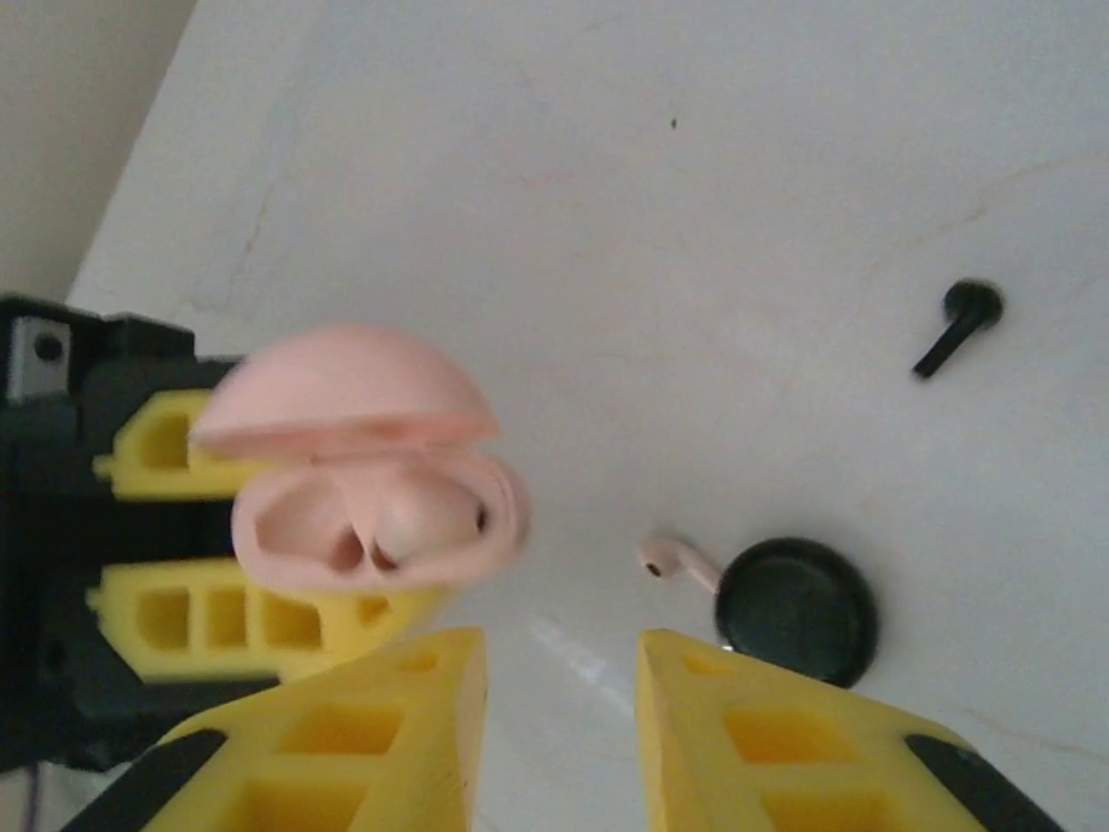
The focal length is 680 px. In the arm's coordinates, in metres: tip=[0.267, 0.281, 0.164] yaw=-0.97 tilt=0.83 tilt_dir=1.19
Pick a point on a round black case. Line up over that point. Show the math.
Round black case: at (796, 609)
Where the gripper would land: (785, 600)
Offset right in the picture ≈ 0.003 m
Offset up in the picture ≈ -0.003 m
Picture right, in the arm's axes = (cos(yaw), sin(yaw)) = (cos(-0.97), sin(-0.97)) = (0.565, -0.825)
Picture up, in the arm's axes = (-sin(yaw), cos(yaw)) = (0.825, 0.565)
Move = offset right × picture right + offset up × picture up = 0.003 × (0.565, -0.825) + (-0.003) × (0.825, 0.565) = (-0.001, -0.004) m
Goal = tip + move = (0.267, 0.281) + (-0.001, -0.004) = (0.266, 0.277) m
Distance to move = √((-0.001)² + (-0.004)²) = 0.004 m
Lined up to begin with (within 0.02 m)? 0.004 < 0.02, so yes
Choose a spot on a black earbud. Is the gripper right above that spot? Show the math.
Black earbud: at (959, 326)
Where the gripper would land: (785, 600)
Offset right in the picture ≈ 0.053 m
Offset up in the picture ≈ 0.079 m
Picture right, in the arm's axes = (cos(yaw), sin(yaw)) = (cos(-0.97), sin(-0.97)) = (0.565, -0.825)
Picture up, in the arm's axes = (-sin(yaw), cos(yaw)) = (0.825, 0.565)
Move = offset right × picture right + offset up × picture up = 0.053 × (0.565, -0.825) + 0.079 × (0.825, 0.565) = (0.095, 0.001) m
Goal = tip + move = (0.267, 0.281) + (0.095, 0.001) = (0.362, 0.282) m
Distance to move = √(0.095² + 0.001²) = 0.095 m
Lined up (within 0.02 m)? 0.095 ≥ 0.02, so no
